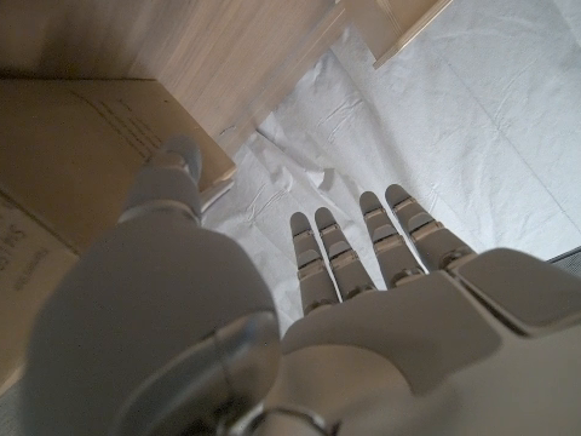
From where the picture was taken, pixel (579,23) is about 50.9 cm away.
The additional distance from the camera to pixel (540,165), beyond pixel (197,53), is 37.9 cm.
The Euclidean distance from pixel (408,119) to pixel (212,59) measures 56.6 cm.
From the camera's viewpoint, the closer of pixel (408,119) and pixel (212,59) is pixel (212,59).
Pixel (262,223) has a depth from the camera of 97.9 cm.
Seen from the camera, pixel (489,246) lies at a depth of 76.7 cm.
